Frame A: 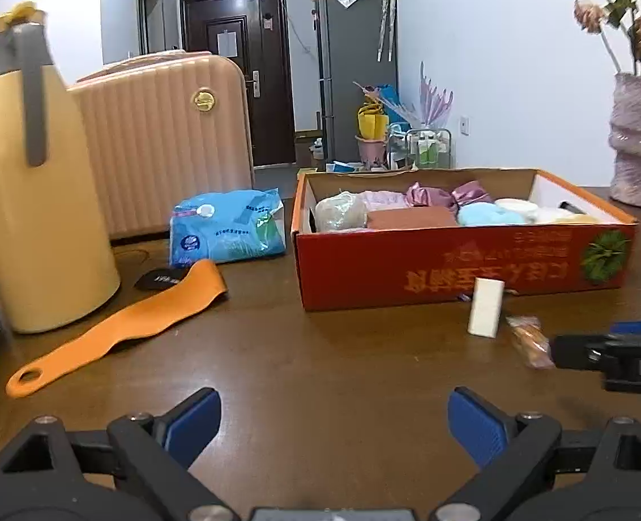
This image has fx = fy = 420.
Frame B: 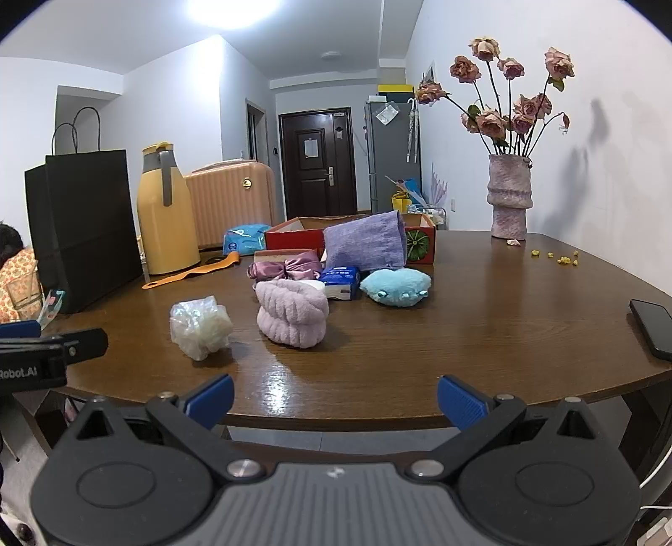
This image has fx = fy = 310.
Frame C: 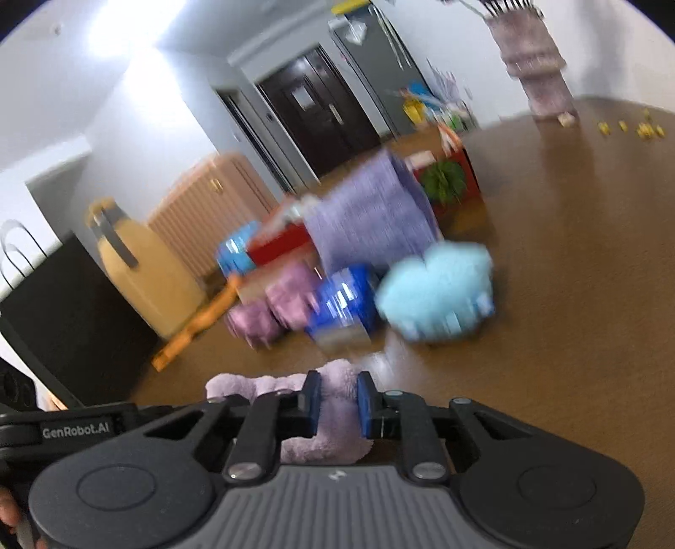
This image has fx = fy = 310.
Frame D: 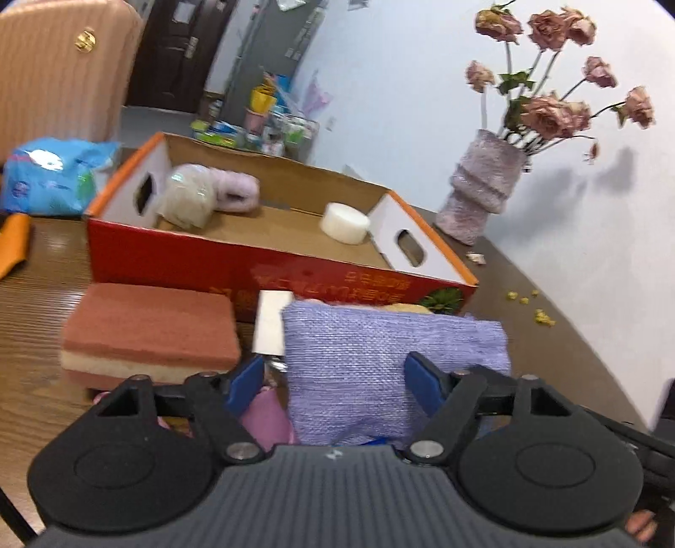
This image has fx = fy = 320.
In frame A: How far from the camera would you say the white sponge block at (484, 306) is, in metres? 0.303 m, roughly.
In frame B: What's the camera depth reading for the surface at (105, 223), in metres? Roughly 0.536 m.
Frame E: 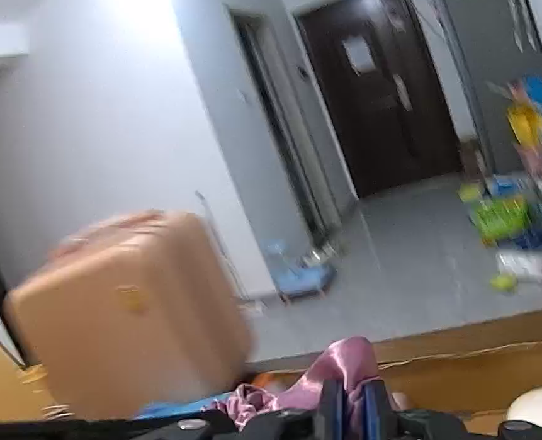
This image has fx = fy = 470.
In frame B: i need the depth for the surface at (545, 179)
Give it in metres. It's 0.814 m away.
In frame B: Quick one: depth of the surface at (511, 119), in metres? Estimated at 0.588 m.
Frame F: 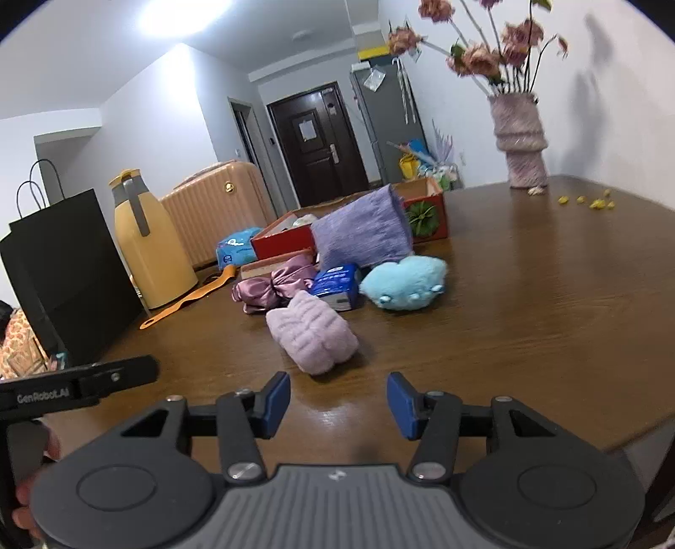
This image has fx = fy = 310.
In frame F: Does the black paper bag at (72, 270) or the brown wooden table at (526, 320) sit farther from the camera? The black paper bag is deeper.
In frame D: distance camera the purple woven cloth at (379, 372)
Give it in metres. The camera is 0.151 m from the purple woven cloth at (379, 372).
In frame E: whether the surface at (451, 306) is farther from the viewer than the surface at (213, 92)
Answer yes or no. No.
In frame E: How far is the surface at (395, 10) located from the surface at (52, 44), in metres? Around 3.083 m, point to point.
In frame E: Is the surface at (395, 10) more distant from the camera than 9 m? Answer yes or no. No.
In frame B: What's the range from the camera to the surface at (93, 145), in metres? Somewhere near 2.591 m.
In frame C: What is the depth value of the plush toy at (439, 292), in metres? 0.196 m or so.
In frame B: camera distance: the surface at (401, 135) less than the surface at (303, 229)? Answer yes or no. No.
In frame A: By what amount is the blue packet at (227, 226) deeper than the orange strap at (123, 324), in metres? It's 0.106 m farther away.
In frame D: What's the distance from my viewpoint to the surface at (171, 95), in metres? The depth is 3.322 m.
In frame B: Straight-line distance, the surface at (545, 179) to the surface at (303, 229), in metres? The distance is about 0.812 m.
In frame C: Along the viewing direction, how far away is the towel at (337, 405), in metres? Roughly 0.128 m.
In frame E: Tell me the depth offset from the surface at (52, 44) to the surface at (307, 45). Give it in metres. It's 1.538 m deeper.
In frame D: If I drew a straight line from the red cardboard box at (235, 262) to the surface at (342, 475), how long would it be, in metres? Roughly 0.158 m in a straight line.
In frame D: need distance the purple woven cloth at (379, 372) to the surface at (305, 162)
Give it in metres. roughly 2.005 m
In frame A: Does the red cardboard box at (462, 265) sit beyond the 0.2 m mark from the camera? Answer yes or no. Yes.
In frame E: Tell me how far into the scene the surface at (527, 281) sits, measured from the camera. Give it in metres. Maybe 1.973 m.
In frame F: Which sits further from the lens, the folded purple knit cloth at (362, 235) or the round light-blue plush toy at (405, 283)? The folded purple knit cloth is the more distant one.
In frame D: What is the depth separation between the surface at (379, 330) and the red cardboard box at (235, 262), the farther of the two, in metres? 0.028 m behind.
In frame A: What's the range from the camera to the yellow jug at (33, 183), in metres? 0.304 m.
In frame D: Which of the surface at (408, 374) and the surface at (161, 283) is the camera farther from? I think the surface at (161, 283).
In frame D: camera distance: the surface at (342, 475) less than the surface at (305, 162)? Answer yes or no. Yes.
